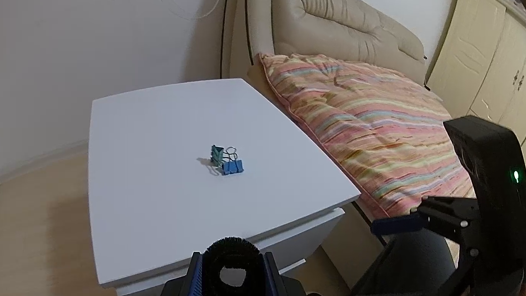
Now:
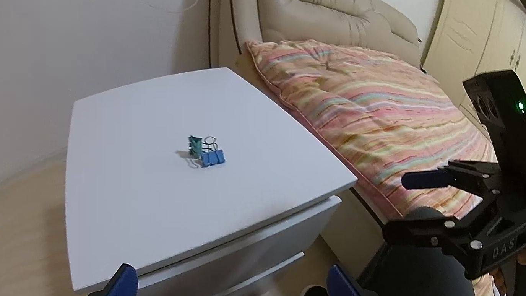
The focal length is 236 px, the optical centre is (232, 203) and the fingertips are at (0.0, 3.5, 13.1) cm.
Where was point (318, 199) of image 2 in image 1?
[324, 210]
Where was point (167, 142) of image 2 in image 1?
[188, 149]
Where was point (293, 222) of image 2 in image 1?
[300, 231]
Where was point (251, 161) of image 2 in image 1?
[267, 173]
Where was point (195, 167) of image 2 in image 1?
[215, 174]
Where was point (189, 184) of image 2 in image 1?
[209, 191]
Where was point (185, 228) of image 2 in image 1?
[207, 231]
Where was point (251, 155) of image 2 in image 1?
[267, 166]
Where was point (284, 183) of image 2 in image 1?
[295, 195]
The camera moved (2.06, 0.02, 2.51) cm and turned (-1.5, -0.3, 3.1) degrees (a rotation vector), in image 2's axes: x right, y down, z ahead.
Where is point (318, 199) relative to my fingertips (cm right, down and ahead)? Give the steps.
Same point in image 1: (324, 210)
Lens distortion: small
Without the rotation = (324, 210) rotated by (1.5, 0.3, -3.1) degrees = (325, 199)
Disparity in x = 325 - 318 = 7 px, too small to triangulate
Depth by eye ≈ 26.3 cm
Right of the camera ≈ 10.1 cm
Down from the camera ≈ -0.4 cm
Offset = (right, down, depth) - fingertips = (10.1, -0.4, 26.3) - (0.0, 3.5, 13.1) = (10.1, -3.9, 13.2) cm
Between the fingers? no
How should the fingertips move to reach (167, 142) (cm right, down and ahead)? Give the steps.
Same point in image 1: (188, 149)
Lens distortion: too large to triangulate
Depth by eye ≈ 29.2 cm
Right of the camera ≈ -8.5 cm
Down from the camera ≈ -8.0 cm
Offset = (right, down, depth) - fingertips = (-8.5, -8.0, 29.2) - (0.0, 3.5, 13.1) = (-8.5, -11.5, 16.1) cm
Between the fingers? no
